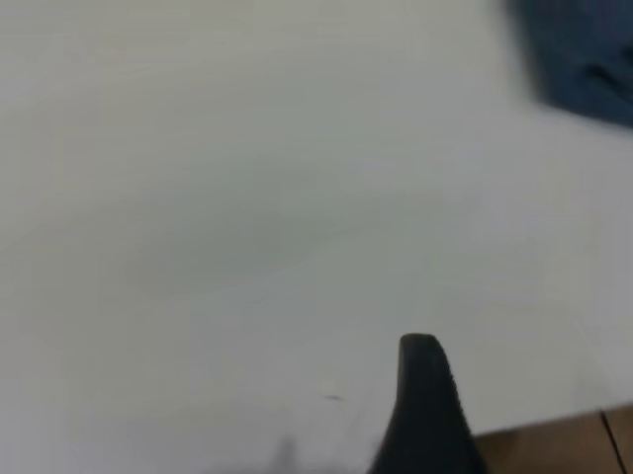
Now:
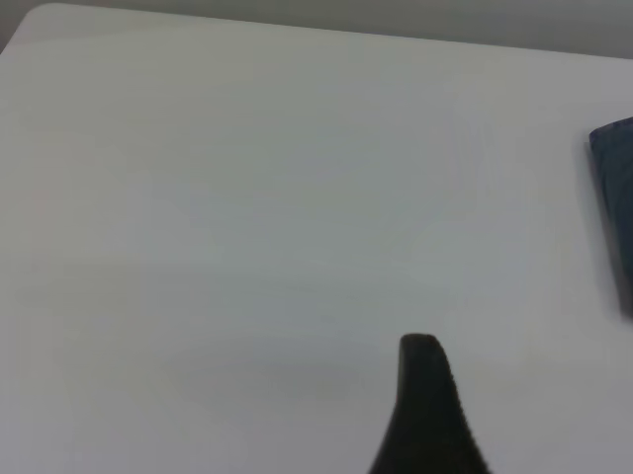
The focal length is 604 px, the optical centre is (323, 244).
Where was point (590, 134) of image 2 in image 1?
out of view
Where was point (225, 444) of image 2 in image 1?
[134, 372]
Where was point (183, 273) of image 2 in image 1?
[26, 189]
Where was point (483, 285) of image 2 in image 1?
[377, 116]
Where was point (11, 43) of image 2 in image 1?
out of view
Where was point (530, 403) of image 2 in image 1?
[446, 236]
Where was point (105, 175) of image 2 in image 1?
out of view
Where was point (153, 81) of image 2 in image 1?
out of view
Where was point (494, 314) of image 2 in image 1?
[394, 147]
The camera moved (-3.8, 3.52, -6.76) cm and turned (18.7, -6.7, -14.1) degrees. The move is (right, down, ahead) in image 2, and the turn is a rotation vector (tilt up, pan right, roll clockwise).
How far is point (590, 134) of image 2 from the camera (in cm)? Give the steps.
In image 1: out of view, so can't triangulate
Estimated depth ≈ 62.1 cm
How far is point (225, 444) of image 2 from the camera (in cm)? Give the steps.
In image 1: (134, 372)
Lens distortion: small
Without the rotation = (134, 372) rotated by (-18.7, 6.7, 14.1) degrees = (139, 542)
Disparity in y = 542 - 444 = 98 px
Pixels from centre = 542 - 244 = 298 px
Depth = (focal length · move down - pixels from centre · move ahead) / disparity = (604 · 3.52 - 298 · (-6.76)) / 98 = (2126.08 - (-2014.48)) / 98 = 4140.56 / 98 = 42.3 cm
